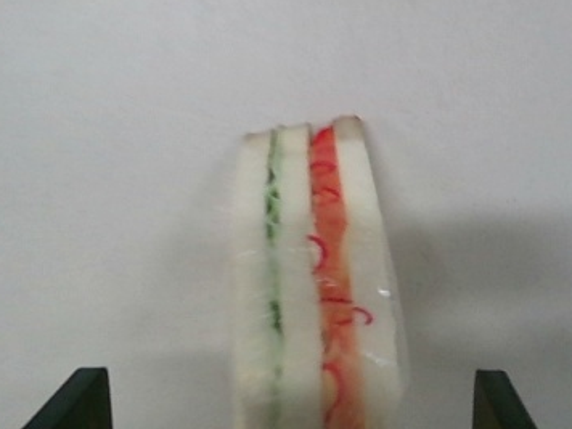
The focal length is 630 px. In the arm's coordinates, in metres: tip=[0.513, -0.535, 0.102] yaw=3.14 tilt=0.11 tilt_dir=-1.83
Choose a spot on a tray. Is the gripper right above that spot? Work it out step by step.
Tray: pixel (569, 87)
Going straight down, the gripper lands at: (298, 370)
Error right in the image: about 0.105 m
Error up in the image: about 0.083 m
Image right, in the arm's axes = (cos(yaw), sin(yaw)) = (cos(3.14), sin(3.14)) = (-1.000, 0.002)
Image up, in the arm's axes = (-sin(yaw), cos(yaw)) = (-0.002, -1.000)
Move = error right * image right + error up * image up = 0.105 * (-1.000, 0.002) + 0.083 * (-0.002, -1.000) = (-0.105, -0.083) m
Goal = tip + move = (0.513, -0.535) + (-0.105, -0.083) = (0.408, -0.618) m
Length of the move = sqrt((-0.105)^2 + (-0.083)^2) = 0.134 m
Lined up (within 0.02 m)? 0.134 >= 0.02, so no
